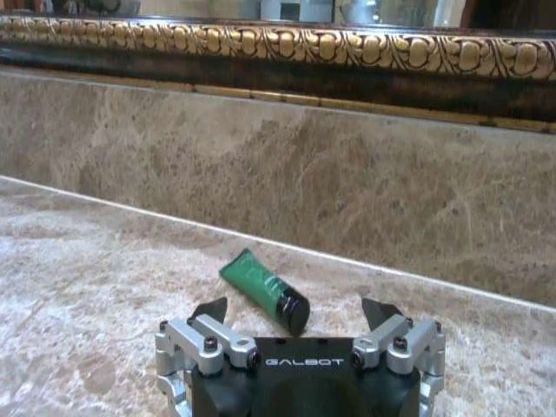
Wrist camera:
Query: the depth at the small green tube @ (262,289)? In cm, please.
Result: 24.4
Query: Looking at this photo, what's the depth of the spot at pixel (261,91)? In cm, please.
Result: 30.2
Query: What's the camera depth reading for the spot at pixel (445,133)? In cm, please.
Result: 26.0
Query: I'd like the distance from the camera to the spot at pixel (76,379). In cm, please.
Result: 18.9
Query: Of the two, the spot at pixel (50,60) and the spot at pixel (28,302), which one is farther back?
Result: spot at pixel (50,60)
